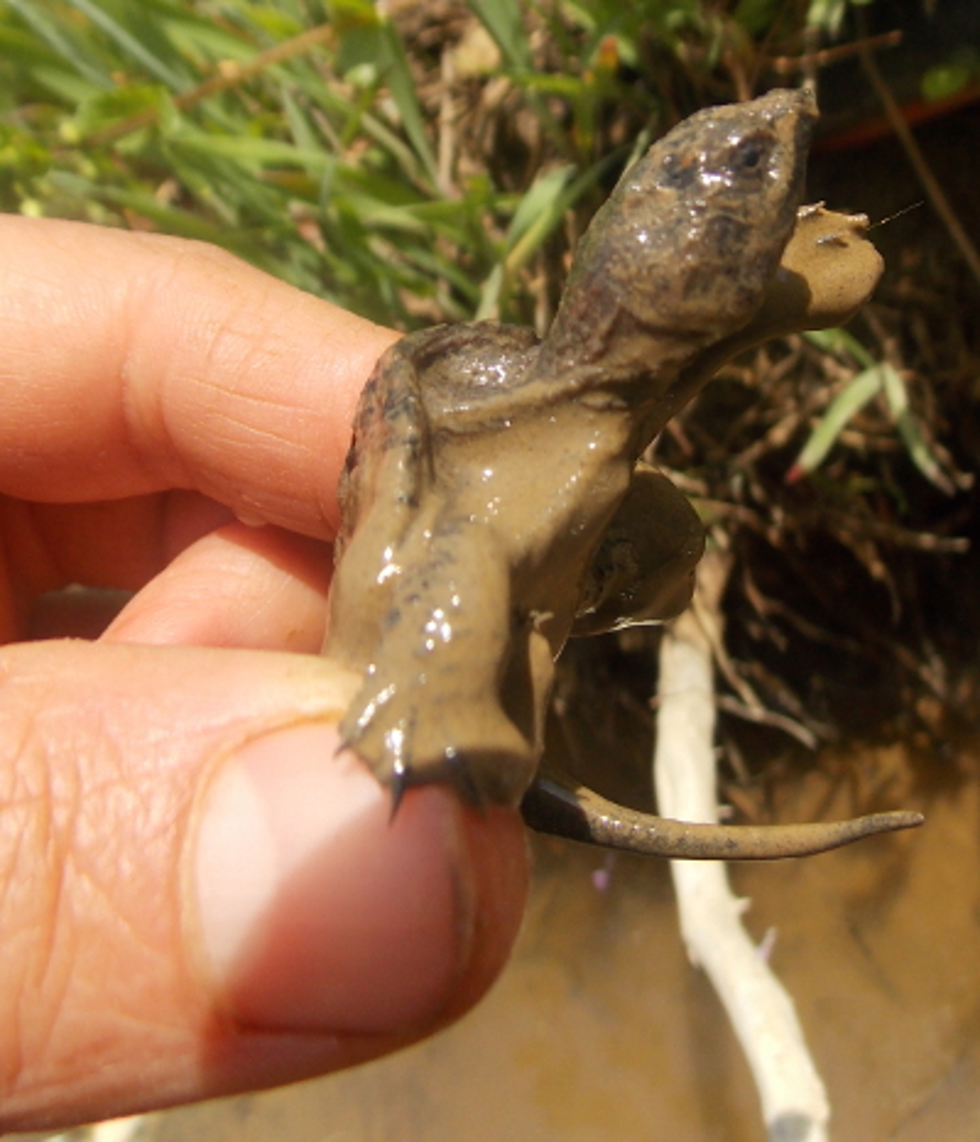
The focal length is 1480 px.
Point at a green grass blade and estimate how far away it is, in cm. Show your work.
Pixel: (836, 420)
Edges: (787, 481), (880, 366)
Size in the image = sqrt((880 - 787)^2 + (481 - 366)^2) = 148 px
Actual size ≈ 1.5 cm
Depth = focal length * actual size / size in the image = 1480 * 1.5 / 148 = 15.0 cm
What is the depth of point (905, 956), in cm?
19.3
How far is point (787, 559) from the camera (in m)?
0.199
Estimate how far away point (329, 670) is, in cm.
9.7
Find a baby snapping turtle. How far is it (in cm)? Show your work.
Pixel: (562, 474)
Edges: (400, 790), (775, 91)
Size in the image = sqrt((775 - 400)^2 + (790 - 91)^2) = 793 px
Actual size ≈ 5.1 cm
Depth = focal length * actual size / size in the image = 1480 * 5.1 / 793 = 9.5 cm
